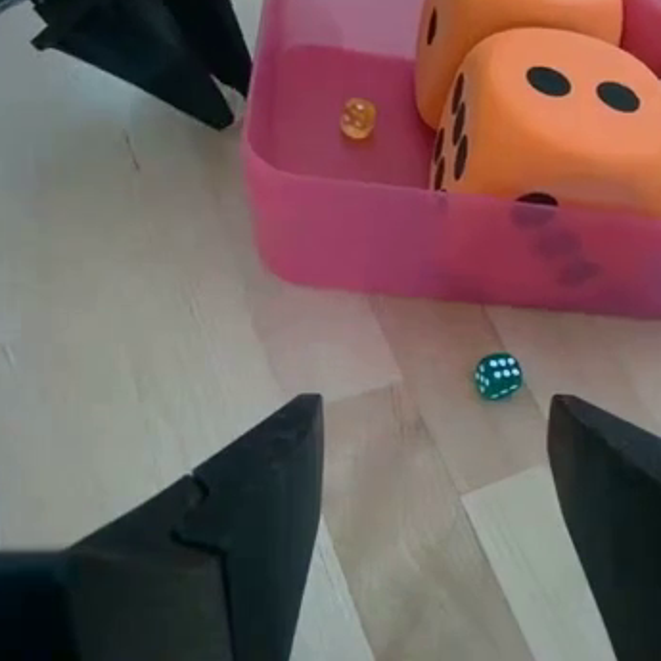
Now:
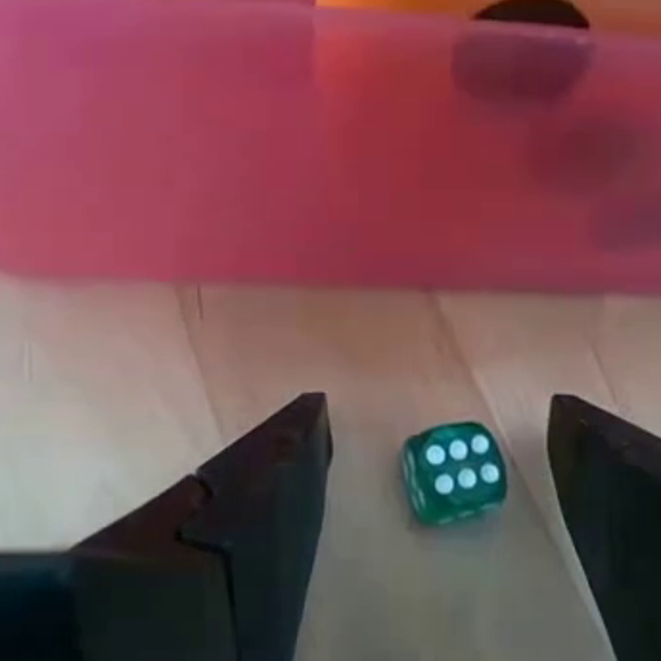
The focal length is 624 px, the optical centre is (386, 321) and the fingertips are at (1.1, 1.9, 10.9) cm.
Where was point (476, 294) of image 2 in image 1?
[502, 308]
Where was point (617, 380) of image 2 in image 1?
[570, 352]
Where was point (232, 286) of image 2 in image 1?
[394, 296]
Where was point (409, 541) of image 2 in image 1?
[478, 407]
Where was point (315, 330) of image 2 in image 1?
[431, 319]
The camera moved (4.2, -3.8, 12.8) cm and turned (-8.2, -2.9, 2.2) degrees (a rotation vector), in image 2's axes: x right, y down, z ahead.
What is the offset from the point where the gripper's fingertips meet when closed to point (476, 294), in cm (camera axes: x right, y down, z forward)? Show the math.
Same point in image 1: (502, 308)
Lens distortion: small
With the camera's turn undone = (502, 308) rotated by (8.2, 2.9, -2.2) degrees = (535, 212)
Parallax in y = 212 - 294 = -82 px
Pixels from centre = 212 - 321 = -109 px
Depth = (focal length * move down - pixels from centre * move ahead) / parallax = (624 * (-3.8) - (-109) * 12.8) / (-82) = (-2371.2 - (-1395.2)) / (-82) = -976 / (-82) = 11.9 cm
Right of the camera = (x - centre x) * depth / focal length = (476 - 386) * 11.9 / 624 = 1.7 cm
Down from the camera = (y - centre y) * depth / focal length = (294 - 321) * 11.9 / 624 = -0.5 cm
From the fingertips = (right, down, depth) - fingertips = (1.7, -0.5, 11.9) - (1.1, 1.9, 10.9) = (0.6, -2.4, 1.0) cm
Would closing now pinch that exact spot? no
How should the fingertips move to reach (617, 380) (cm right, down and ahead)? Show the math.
Same point in image 1: (570, 352)
Lens distortion: small
With the camera's turn undone = (570, 352) rotated by (8.2, 2.9, -2.2) degrees = (605, 254)
Parallax in y = 254 - 380 = -126 px
Pixels from centre = 254 - 321 = -67 px
Depth = (focal length * move down - pixels from centre * move ahead) / parallax = (624 * (-3.8) - (-67) * 12.8) / (-126) = (-2371.2 - (-857.6)) / (-126) = -1513.6 / (-126) = 12.0 cm
Right of the camera = (x - centre x) * depth / focal length = (617 - 386) * 12.0 / 624 = 4.4 cm
Down from the camera = (y - centre y) * depth / focal length = (380 - 321) * 12.0 / 624 = 1.1 cm
From the fingertips = (right, down, depth) - fingertips = (4.4, 1.1, 12.0) - (1.1, 1.9, 10.9) = (3.3, -0.8, 1.1) cm
Would closing now pinch that exact spot? maybe
